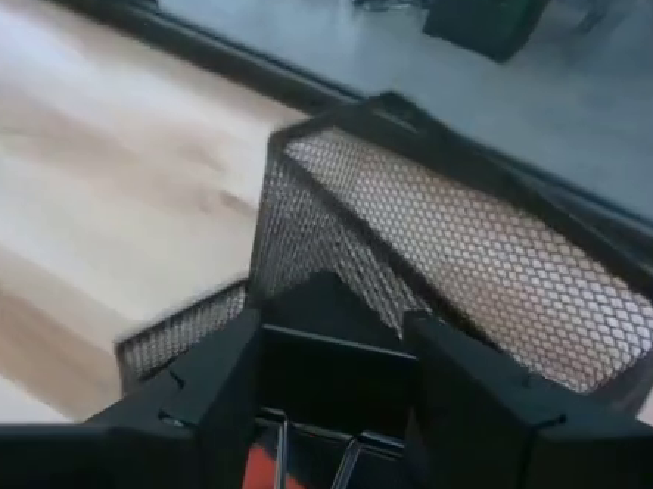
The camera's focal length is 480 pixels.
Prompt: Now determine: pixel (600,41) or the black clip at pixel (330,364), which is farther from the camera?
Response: pixel (600,41)

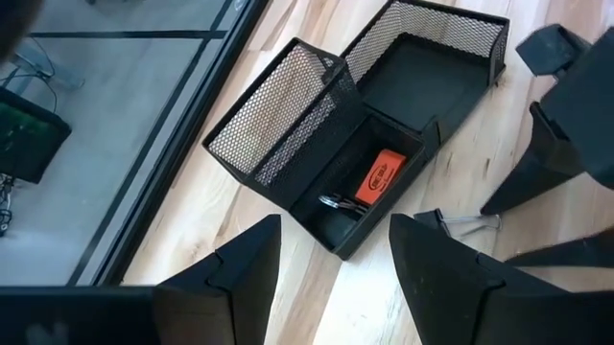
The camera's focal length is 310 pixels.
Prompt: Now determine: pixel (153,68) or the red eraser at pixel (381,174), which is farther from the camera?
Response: pixel (153,68)

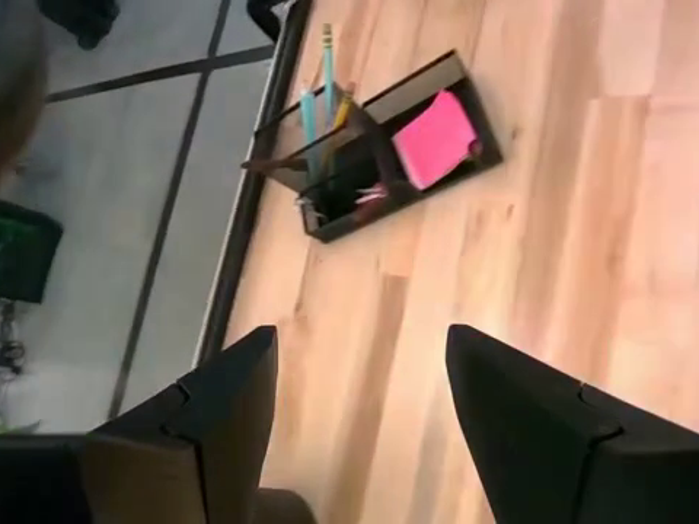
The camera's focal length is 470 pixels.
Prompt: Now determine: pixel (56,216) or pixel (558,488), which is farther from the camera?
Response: pixel (56,216)

